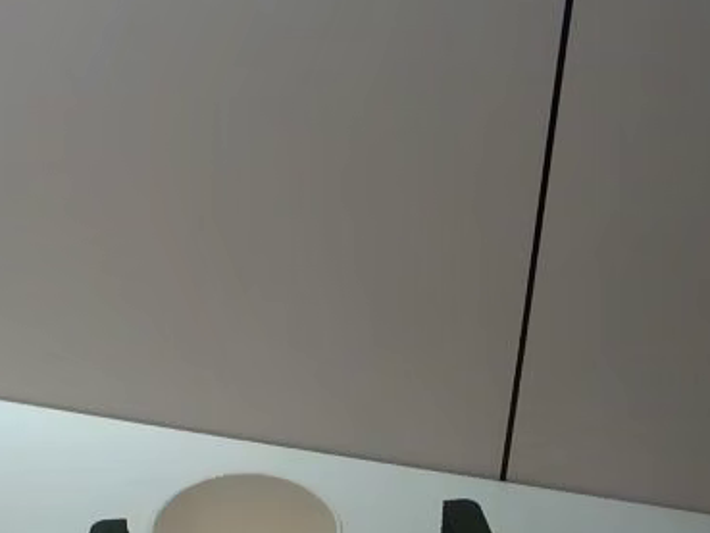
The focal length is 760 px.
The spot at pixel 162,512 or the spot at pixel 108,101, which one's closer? The spot at pixel 162,512
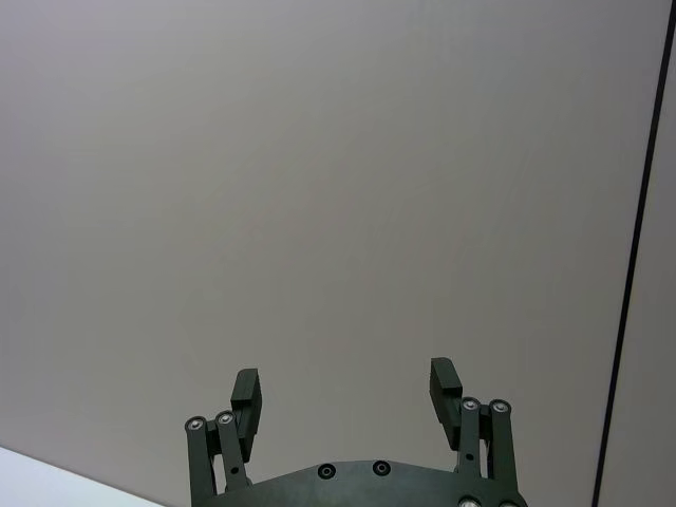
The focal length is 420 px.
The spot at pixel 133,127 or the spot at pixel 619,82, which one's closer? The spot at pixel 619,82
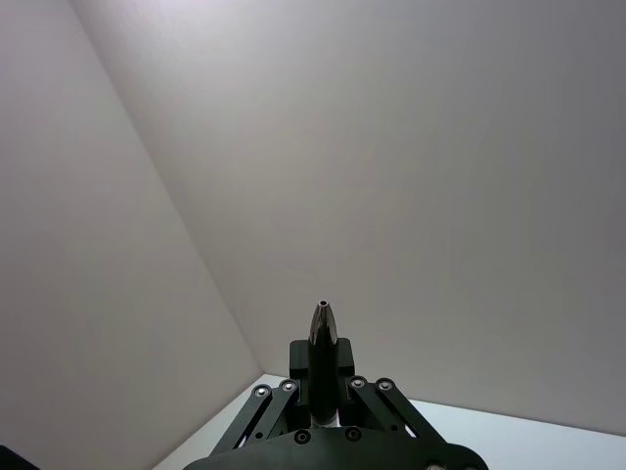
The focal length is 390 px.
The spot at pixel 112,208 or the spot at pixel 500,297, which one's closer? The spot at pixel 500,297
